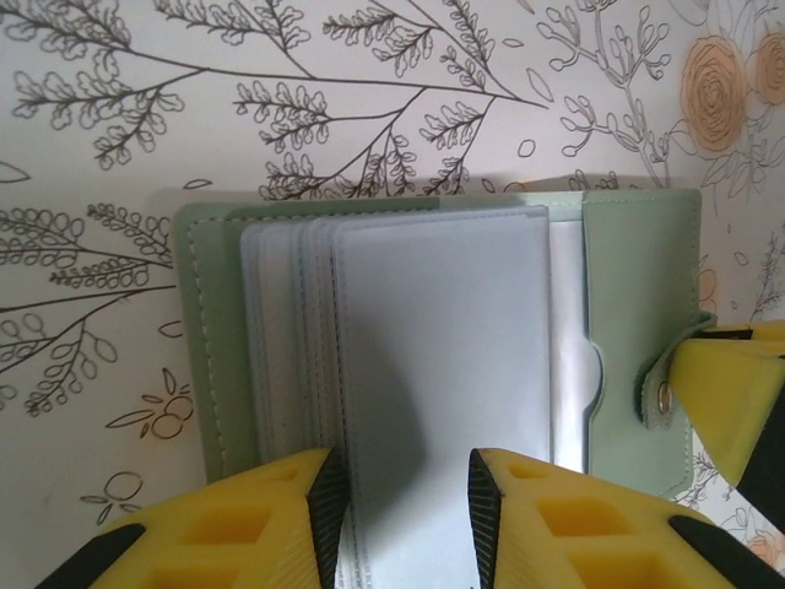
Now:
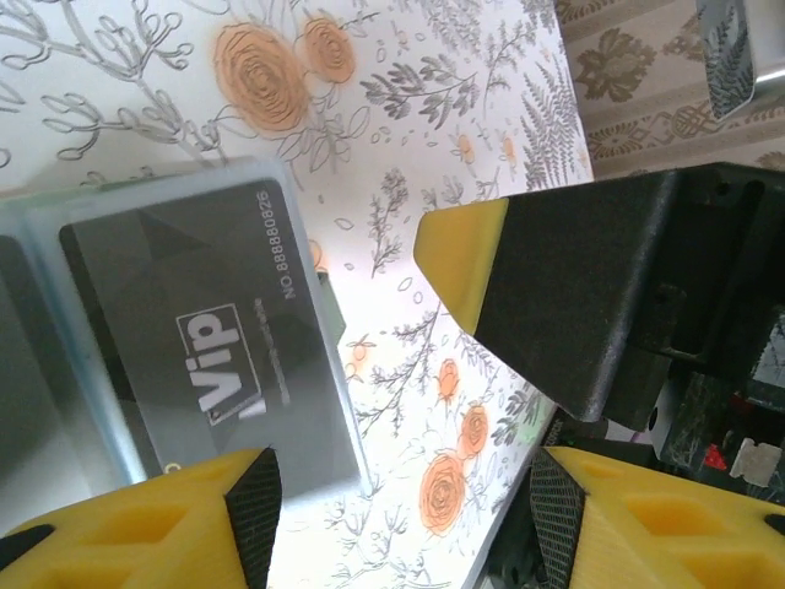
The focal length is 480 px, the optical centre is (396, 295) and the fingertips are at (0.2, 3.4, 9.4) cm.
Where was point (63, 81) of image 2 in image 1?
[580, 84]
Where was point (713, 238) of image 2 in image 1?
out of view
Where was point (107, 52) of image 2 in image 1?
[612, 59]
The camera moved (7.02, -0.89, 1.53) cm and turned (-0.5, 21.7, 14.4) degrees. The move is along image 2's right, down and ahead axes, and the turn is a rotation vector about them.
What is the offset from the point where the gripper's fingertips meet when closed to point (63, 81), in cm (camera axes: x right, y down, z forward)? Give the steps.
Same point in image 1: (580, 84)
Lens distortion: small
With the camera's turn undone = (580, 84) rotated by (0.5, -21.7, -14.4) degrees = (337, 74)
Shift in x = 337 - 63 = 274 px
Pixels from centre = 337 - 396 = -59 px
Depth = (focal length × move right - pixels from centre × move ahead) / shift = (480 × 7.02 - (-59) × 1.53) / 274 = (3369.6 - (-90.27)) / 274 = 3459.87 / 274 = 12.6 cm
Right of the camera ≈ -8.9 cm
Down from the camera ≈ -5.7 cm
From the fingertips = (right, down, depth) - fingertips = (-8.9, -5.7, 12.6) - (0.2, 3.4, 9.4) = (-9.1, -9.1, 3.2) cm
Is that point where the fingertips would close? no
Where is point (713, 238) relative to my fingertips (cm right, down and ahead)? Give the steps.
Same point in image 1: out of view, so can't triangulate
Depth ≈ 10.4 cm
Right of the camera = (x - centre x) × depth / focal length = (713 - 396) × 10.4 / 480 = 6.9 cm
Down from the camera = (y - centre y) × depth / focal length = (238 - 295) × 10.4 / 480 = -1.2 cm
From the fingertips = (right, down, depth) - fingertips = (6.9, -1.2, 10.4) - (0.2, 3.4, 9.4) = (6.7, -4.6, 1.0) cm
Is that point where the fingertips would close? no
